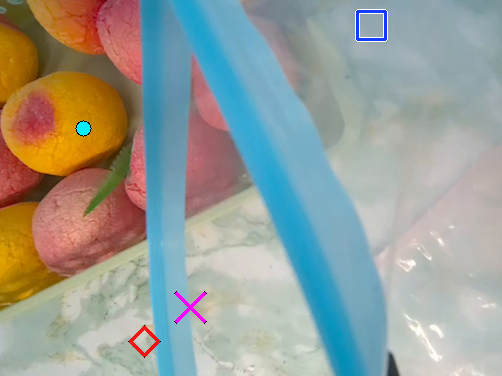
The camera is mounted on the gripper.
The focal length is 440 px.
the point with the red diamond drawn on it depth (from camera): 33.6 cm
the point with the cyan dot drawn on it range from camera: 30.5 cm
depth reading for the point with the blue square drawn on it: 27.2 cm
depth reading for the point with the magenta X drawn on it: 32.4 cm
